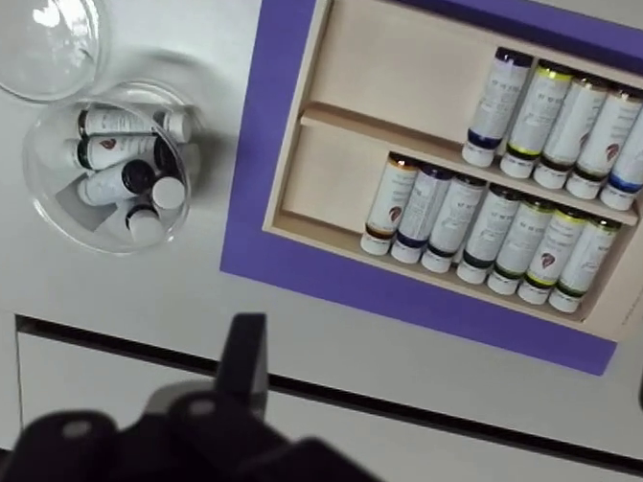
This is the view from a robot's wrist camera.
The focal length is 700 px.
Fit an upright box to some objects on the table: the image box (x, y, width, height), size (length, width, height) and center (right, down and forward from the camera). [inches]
- clear plastic container: [23, 80, 178, 175], [5.3, 4.1, 2.4], [-6.1, -2.0, 20.6] in

